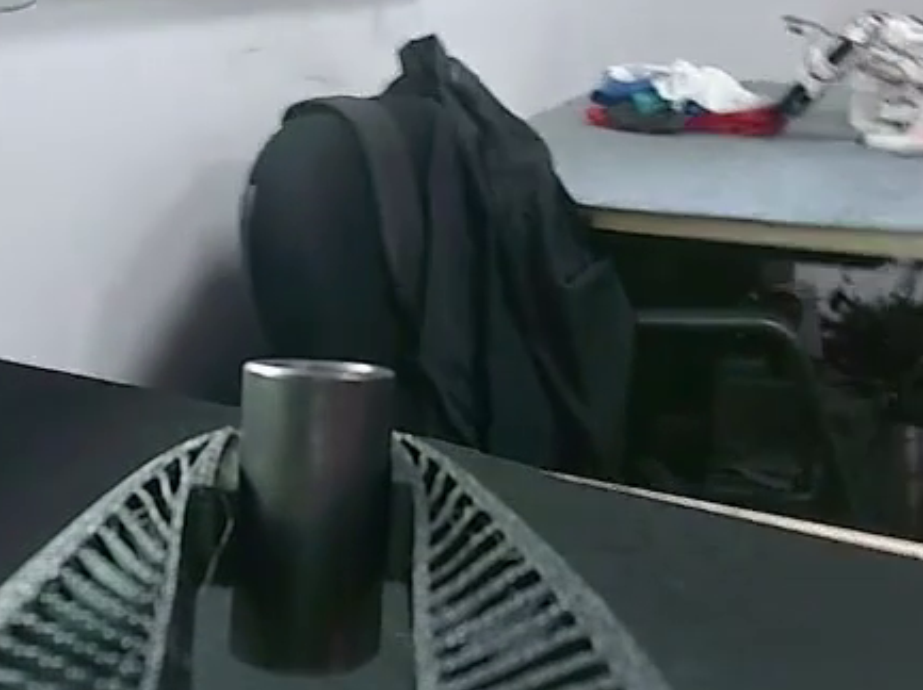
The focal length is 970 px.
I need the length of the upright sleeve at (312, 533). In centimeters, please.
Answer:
3.9 cm
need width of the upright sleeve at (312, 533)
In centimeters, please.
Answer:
1.9 cm
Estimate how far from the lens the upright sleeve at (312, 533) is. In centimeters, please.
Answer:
12.3 cm
